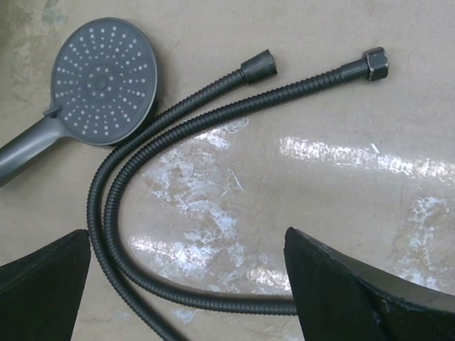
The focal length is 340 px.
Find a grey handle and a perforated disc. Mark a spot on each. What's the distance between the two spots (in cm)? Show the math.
Grey handle: pixel (13, 158), depth ≈ 33.6 cm
Perforated disc: pixel (106, 67), depth ≈ 30.9 cm
Offset across the image ≈ 12.9 cm
Depth offset = 33.6 − 30.9 = 2.7 cm
Total distance = √(offset across the image² + depth offset²) = √(12.9² + 2.7²) = 13.2 cm
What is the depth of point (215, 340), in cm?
31.7
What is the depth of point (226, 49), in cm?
29.9
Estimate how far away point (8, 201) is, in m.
0.39
